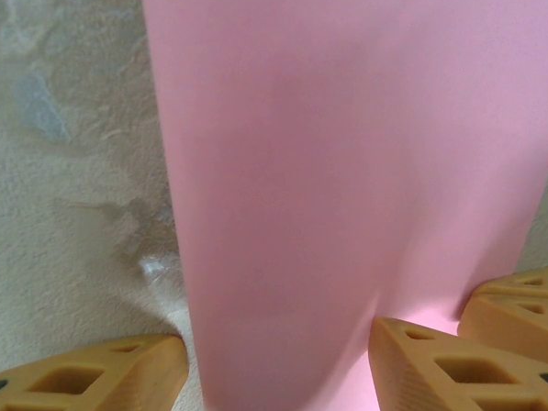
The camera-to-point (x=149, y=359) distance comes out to 7.6 cm.
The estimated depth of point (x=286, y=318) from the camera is 9.0 cm.
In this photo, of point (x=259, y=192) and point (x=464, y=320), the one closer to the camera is point (x=259, y=192).
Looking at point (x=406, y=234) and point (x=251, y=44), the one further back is point (x=406, y=234).
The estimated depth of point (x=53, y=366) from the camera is 6.8 cm.
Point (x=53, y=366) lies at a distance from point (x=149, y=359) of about 1.8 cm.
